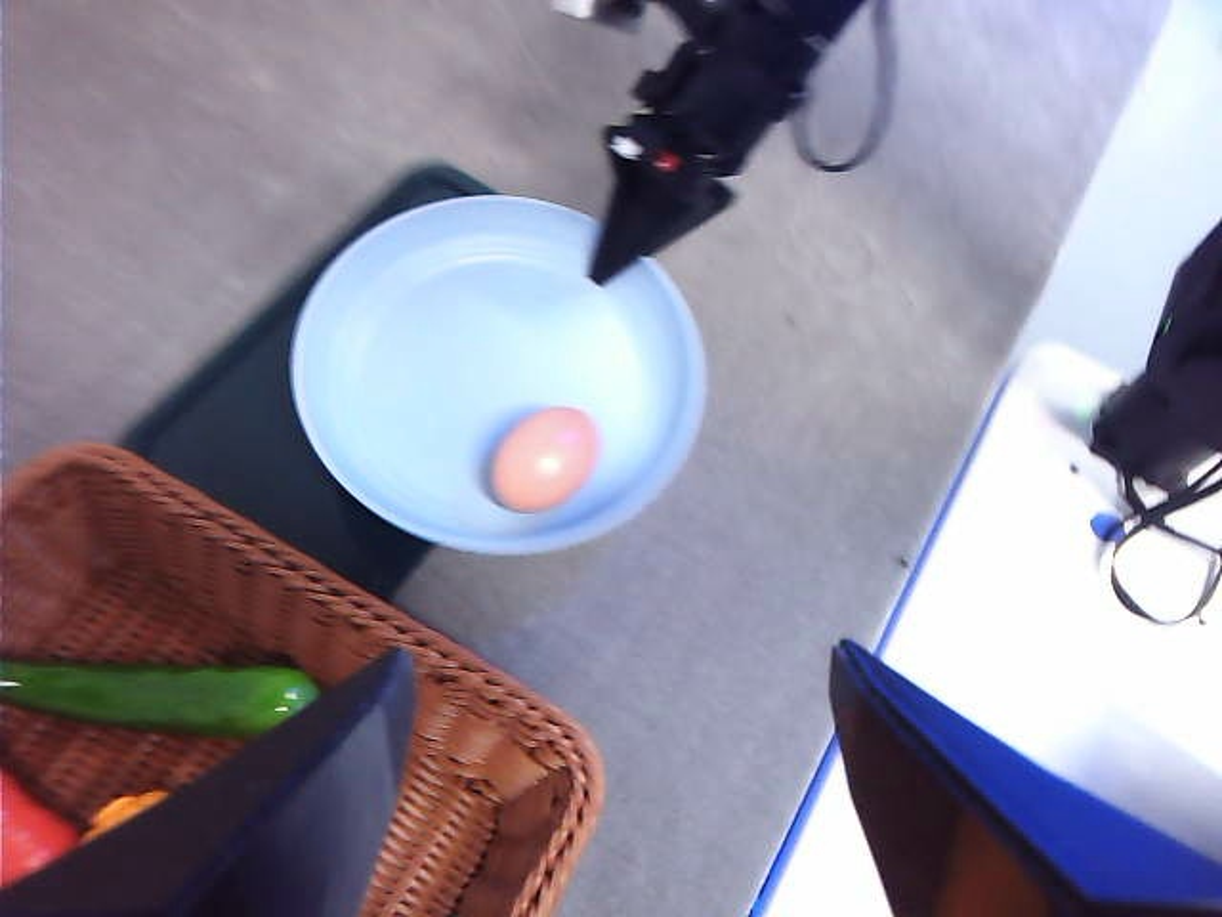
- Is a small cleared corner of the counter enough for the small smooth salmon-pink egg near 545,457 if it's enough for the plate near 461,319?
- Yes.
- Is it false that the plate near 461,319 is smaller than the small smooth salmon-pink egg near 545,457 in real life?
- Yes.
